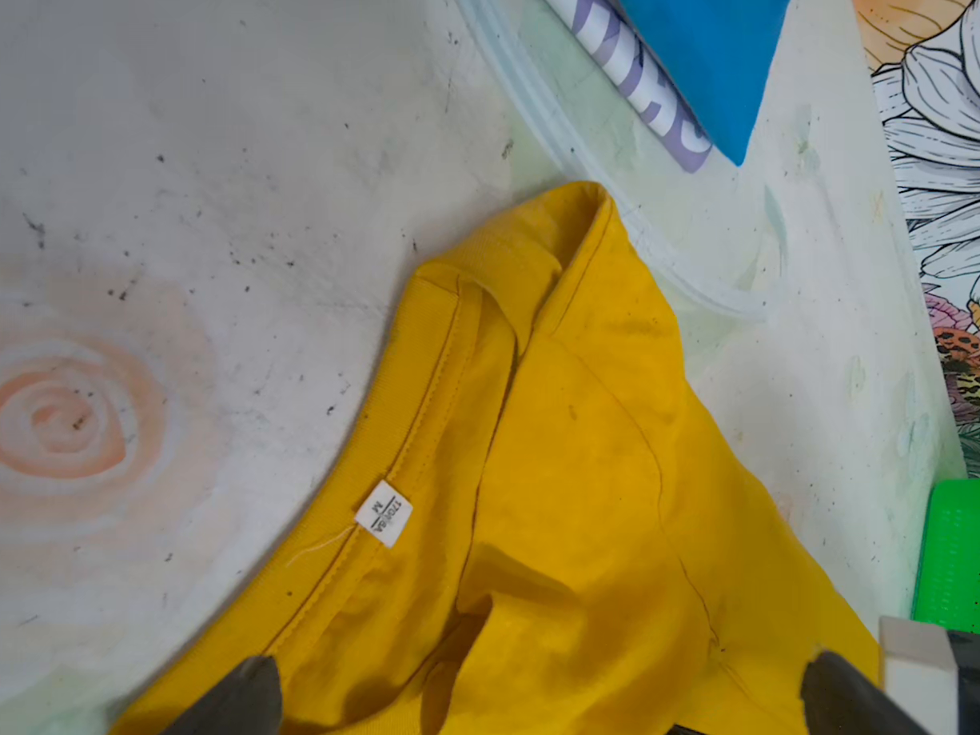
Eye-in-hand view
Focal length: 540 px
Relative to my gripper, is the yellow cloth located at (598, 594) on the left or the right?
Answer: Right, judging by the image.
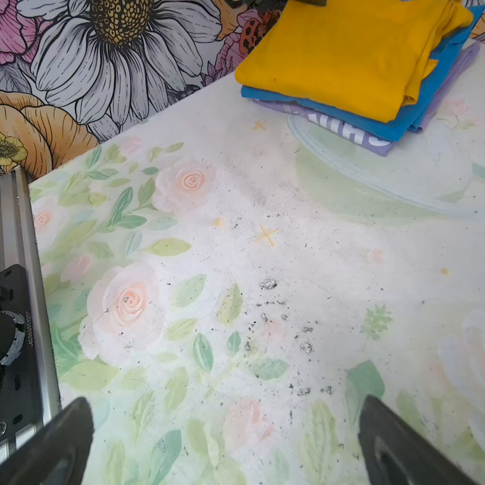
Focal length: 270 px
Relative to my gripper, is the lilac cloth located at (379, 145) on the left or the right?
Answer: Right, judging by the image.
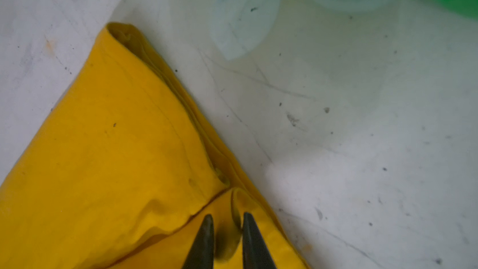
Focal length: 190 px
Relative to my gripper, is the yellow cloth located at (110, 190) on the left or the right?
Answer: Left, judging by the image.
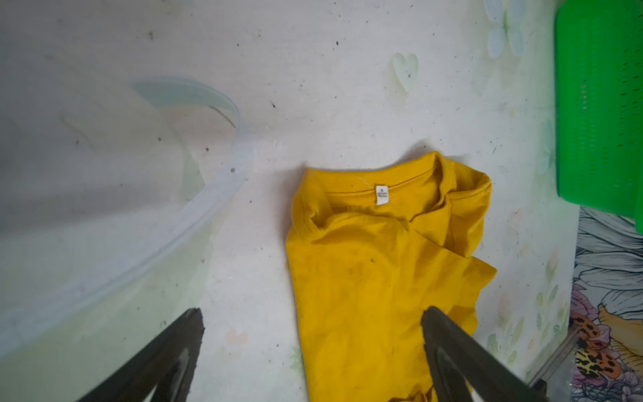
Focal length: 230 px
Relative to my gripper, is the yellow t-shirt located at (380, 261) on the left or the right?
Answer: Right, judging by the image.
